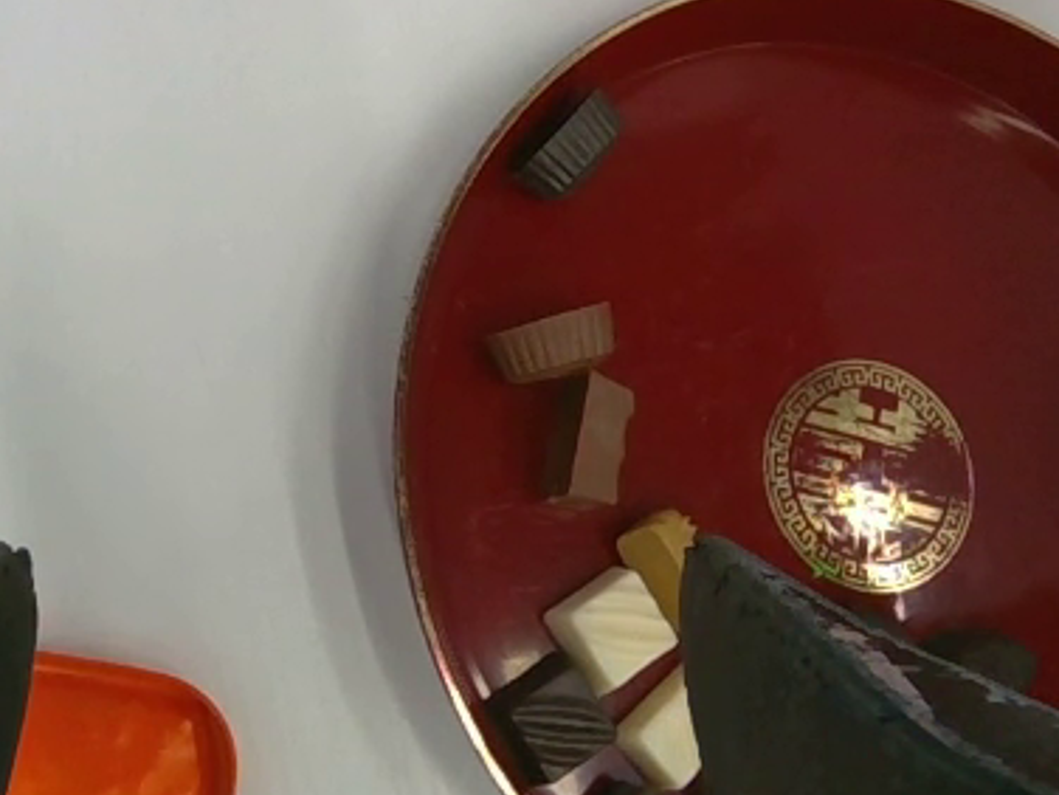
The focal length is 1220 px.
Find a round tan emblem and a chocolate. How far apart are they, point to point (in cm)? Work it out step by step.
Round tan emblem: pixel (868, 460), depth ≈ 36.2 cm
Chocolate: pixel (544, 706), depth ≈ 31.8 cm
Difference across the image ≈ 12.0 cm
Depth difference = 36.2 - 31.8 = 4.4 cm
Distance = √(difference across the image² + depth difference²) = √(12.0² + 4.4²) = 12.8 cm
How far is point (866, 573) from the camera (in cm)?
35.4
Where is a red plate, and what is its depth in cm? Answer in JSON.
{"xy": [891, 212], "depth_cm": 38.3}
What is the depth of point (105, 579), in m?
0.314
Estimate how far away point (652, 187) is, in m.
0.367
